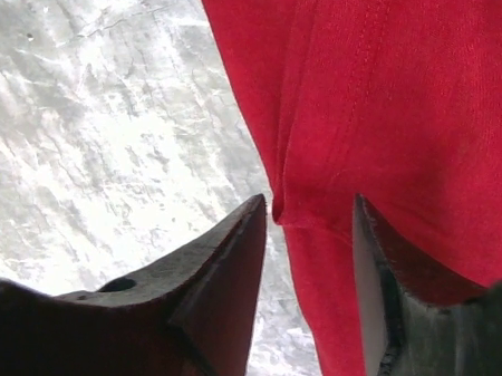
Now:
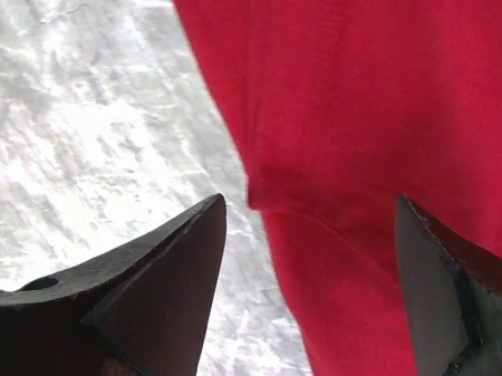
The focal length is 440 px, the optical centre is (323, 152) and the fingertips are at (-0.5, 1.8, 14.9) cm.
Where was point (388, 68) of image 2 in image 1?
[417, 96]
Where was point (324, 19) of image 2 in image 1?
[358, 48]
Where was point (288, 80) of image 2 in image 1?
[319, 103]
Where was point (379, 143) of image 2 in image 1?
[403, 166]
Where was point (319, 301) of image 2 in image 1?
[335, 313]
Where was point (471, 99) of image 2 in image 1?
[496, 130]
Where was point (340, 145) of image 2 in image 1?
[365, 166]
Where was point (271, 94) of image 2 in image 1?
[302, 115]
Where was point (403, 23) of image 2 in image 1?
[435, 56]
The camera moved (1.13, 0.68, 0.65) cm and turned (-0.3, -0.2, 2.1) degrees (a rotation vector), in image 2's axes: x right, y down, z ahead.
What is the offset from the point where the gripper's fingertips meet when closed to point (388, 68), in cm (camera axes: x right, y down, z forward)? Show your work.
Match in image 1: (417, 96)
Lens distortion: small
With the camera's turn undone = (417, 96) rotated by (0.3, 0.2, -2.1) degrees = (417, 90)
Disparity in x = 417 - 388 = 29 px
Pixels from centre = 417 - 323 = 94 px
Depth = (focal length * move right - pixels from centre * move ahead) / disparity = (440 * 1.13 - 94 * 0.65) / 29 = (497.2 - 61.1) / 29 = 436.1 / 29 = 15.0 cm
Right of the camera = (x - centre x) * depth / focal length = (388 - 323) * 15.0 / 440 = 2.2 cm
Down from the camera = (y - centre y) * depth / focal length = (68 - 152) * 15.0 / 440 = -2.9 cm
From the fingertips = (right, down, depth) - fingertips = (2.2, -2.9, 15.0) - (-0.5, 1.8, 14.9) = (2.7, -4.7, 0.1) cm
Would the fingertips close on that exact spot? no
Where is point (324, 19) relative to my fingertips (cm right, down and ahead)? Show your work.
Match in image 1: (358, 48)
Lens distortion: small
With the camera's turn undone = (358, 48) rotated by (0.3, 0.2, -2.1) degrees = (356, 44)
Disparity in x = 356 - 324 = 32 px
Pixels from centre = 356 - 323 = 33 px
Depth = (focal length * move right - pixels from centre * move ahead) / disparity = (440 * 1.13 - 33 * 0.65) / 32 = (497.2 - 21.45) / 32 = 475.75 / 32 = 14.9 cm
Right of the camera = (x - centre x) * depth / focal length = (324 - 323) * 14.9 / 440 = 0.0 cm
Down from the camera = (y - centre y) * depth / focal length = (19 - 152) * 14.9 / 440 = -4.5 cm
From the fingertips = (right, down, depth) - fingertips = (0.0, -4.5, 14.9) - (-0.5, 1.8, 14.9) = (0.5, -6.3, 0.0) cm
Would the fingertips close on that exact spot? no
